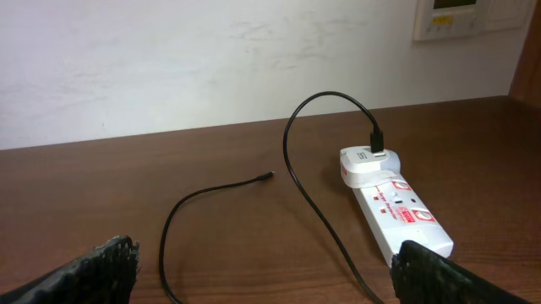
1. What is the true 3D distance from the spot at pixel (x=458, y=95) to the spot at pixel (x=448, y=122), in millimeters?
136 mm
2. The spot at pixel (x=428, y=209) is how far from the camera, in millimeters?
337 mm
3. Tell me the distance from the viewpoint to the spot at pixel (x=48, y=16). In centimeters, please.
50.4 cm
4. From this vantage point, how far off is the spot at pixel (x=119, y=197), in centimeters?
42.5 cm
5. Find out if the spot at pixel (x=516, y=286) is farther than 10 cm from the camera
yep
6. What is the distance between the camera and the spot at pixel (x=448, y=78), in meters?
0.598 m
